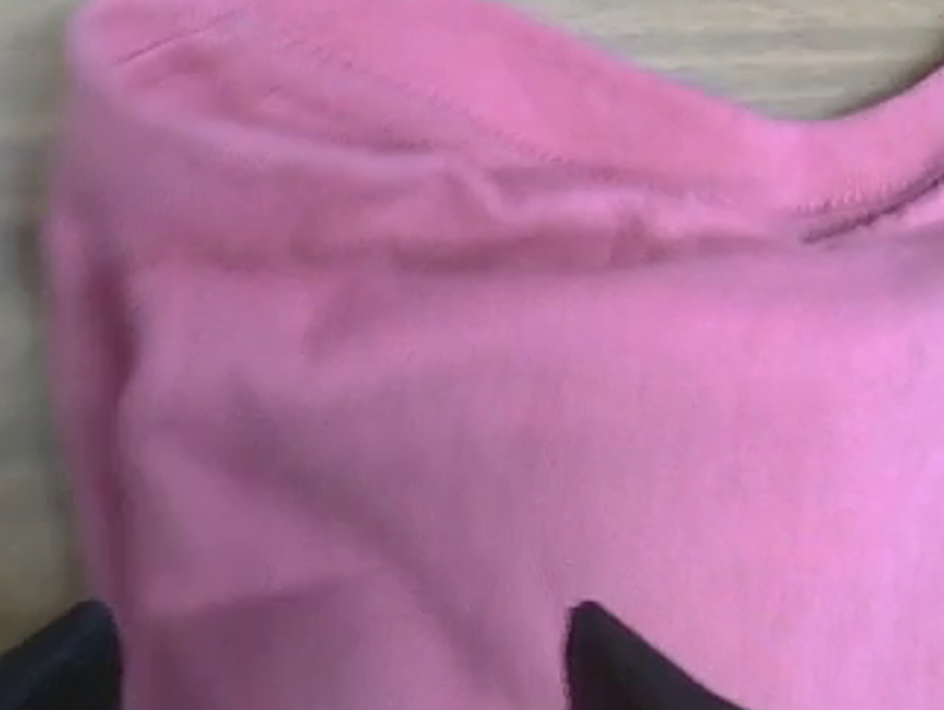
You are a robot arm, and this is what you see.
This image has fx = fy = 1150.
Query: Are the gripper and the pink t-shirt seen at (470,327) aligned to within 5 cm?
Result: yep
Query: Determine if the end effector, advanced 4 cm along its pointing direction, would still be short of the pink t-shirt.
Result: yep
